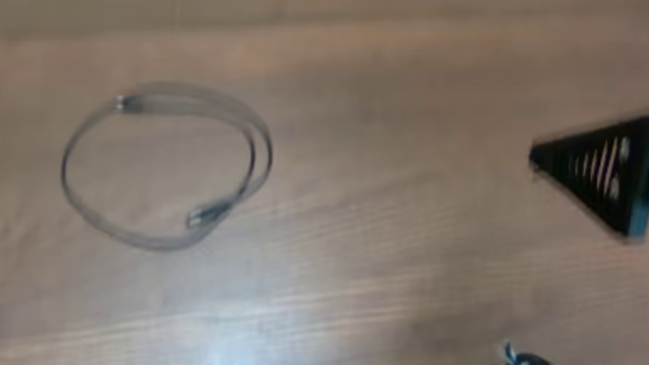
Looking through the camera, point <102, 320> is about 504 mm away.
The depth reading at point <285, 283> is 578 mm.
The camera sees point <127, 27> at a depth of 677 mm.
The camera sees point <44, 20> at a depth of 623 mm.
